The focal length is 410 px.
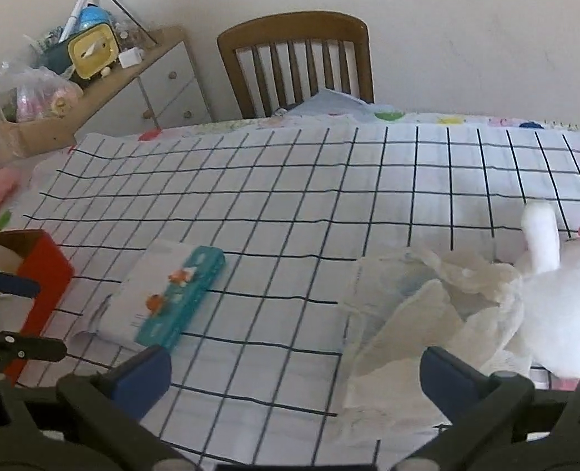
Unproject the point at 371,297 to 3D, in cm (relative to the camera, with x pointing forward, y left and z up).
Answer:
(31.8, -6.3, -4.8)

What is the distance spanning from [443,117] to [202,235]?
1.089 feet

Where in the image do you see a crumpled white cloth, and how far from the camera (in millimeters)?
(407, 319), 260 millimeters

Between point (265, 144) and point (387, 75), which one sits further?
point (387, 75)

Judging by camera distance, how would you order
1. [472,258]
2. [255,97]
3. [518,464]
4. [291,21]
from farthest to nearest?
1. [255,97]
2. [291,21]
3. [472,258]
4. [518,464]

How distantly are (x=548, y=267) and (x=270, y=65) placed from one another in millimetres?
1105

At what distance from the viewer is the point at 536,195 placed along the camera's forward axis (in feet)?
1.176

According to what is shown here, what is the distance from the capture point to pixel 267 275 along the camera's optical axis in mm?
362

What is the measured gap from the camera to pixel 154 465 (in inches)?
2.16

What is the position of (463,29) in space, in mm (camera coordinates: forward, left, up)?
(979, -480, 583)

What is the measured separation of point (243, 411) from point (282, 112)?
957 millimetres

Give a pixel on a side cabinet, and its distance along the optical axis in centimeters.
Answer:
(84,110), 81.3 centimeters

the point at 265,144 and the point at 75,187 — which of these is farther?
the point at 75,187

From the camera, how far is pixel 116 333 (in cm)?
32.1

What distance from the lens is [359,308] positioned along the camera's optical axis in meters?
0.313

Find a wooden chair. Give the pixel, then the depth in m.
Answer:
(301, 60), 1.112 m

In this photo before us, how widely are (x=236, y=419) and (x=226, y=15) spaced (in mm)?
1159

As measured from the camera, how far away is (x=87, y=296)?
0.394 m

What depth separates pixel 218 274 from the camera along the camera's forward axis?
0.375m

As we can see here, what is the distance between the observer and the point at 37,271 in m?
0.375

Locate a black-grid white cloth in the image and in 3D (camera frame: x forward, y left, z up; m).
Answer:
[361, 187], at (0.425, -0.074, 0.051)
